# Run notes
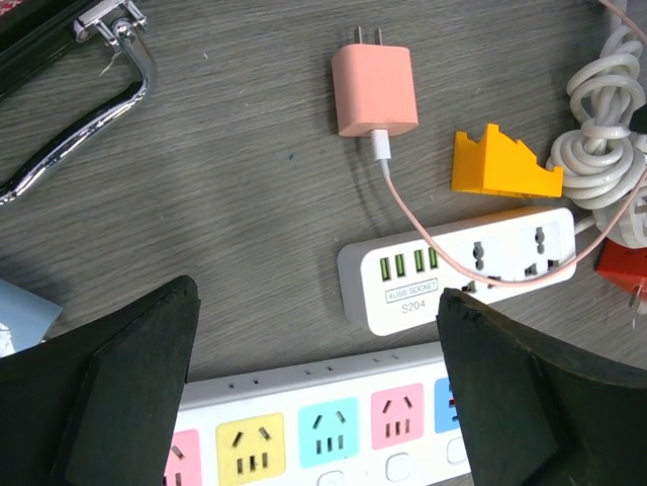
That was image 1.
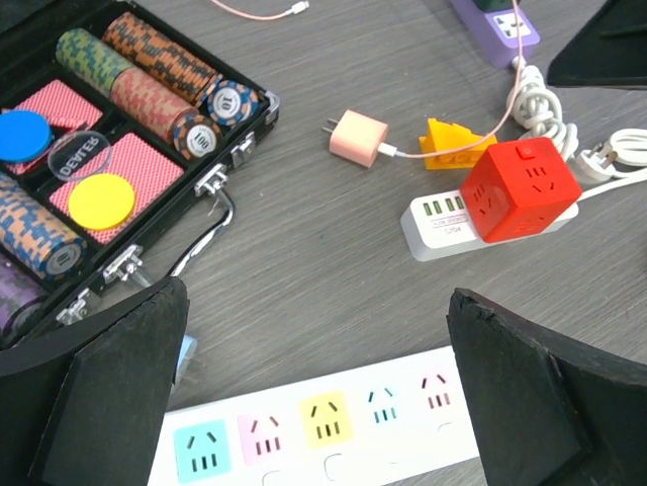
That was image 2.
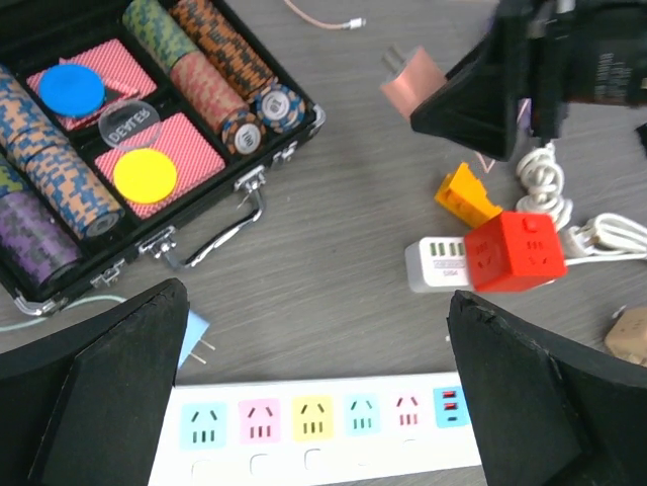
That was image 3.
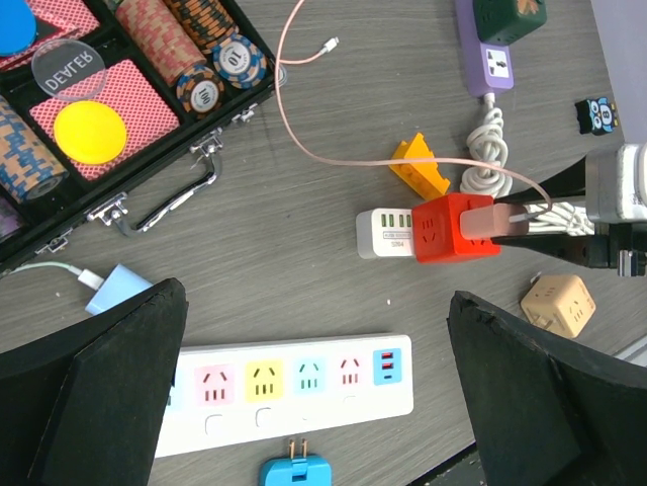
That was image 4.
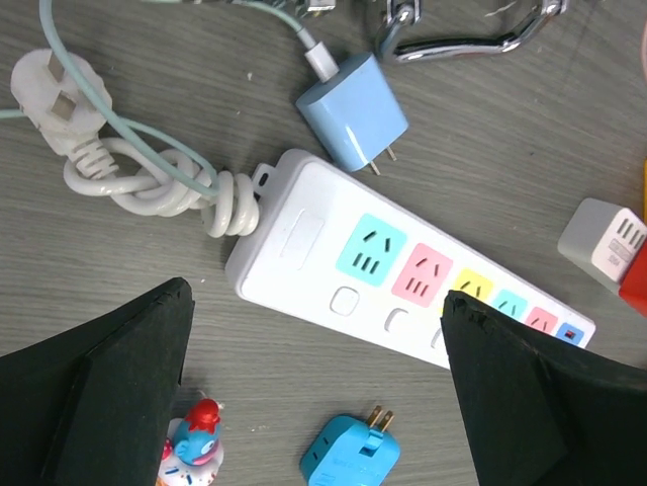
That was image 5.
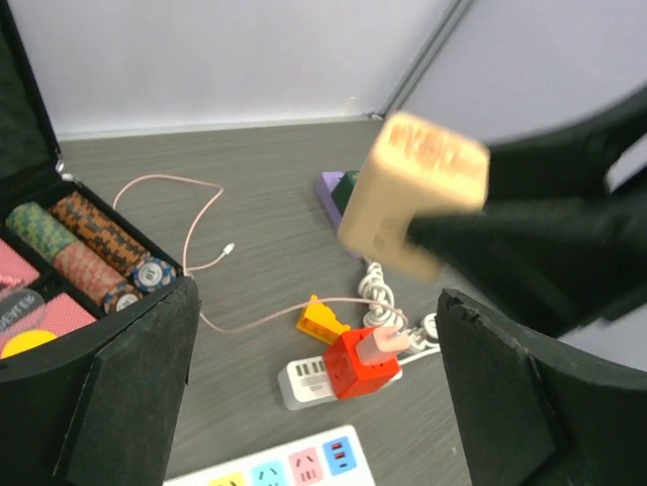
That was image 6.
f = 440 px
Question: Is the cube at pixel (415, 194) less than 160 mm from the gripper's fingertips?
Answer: Yes

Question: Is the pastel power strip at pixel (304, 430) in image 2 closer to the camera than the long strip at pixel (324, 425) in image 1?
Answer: No

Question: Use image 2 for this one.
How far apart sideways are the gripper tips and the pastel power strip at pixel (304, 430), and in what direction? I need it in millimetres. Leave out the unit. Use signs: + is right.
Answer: -13

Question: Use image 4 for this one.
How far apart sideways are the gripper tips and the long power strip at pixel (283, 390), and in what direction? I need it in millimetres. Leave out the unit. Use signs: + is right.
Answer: -35

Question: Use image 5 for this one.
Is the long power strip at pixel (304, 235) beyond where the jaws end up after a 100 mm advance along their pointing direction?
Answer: No

